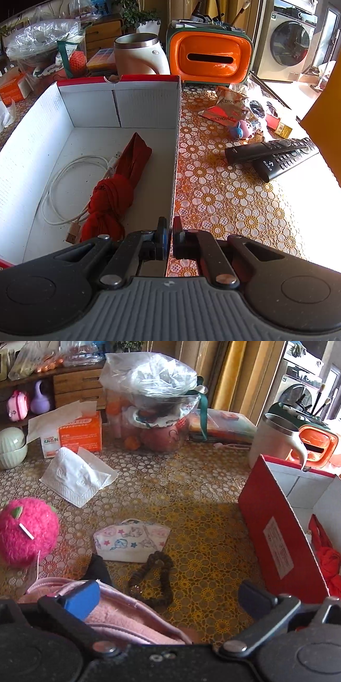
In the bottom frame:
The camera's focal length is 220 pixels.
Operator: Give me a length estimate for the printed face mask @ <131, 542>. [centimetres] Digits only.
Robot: 10.3
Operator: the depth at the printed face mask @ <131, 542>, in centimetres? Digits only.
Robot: 30.5
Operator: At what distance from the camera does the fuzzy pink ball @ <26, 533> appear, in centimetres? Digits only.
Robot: 21.6
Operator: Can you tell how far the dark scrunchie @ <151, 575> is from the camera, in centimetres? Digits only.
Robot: 28.3
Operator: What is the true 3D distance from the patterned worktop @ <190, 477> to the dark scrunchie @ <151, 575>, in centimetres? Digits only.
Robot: 22.5
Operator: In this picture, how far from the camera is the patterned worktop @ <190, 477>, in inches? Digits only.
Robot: 16.7
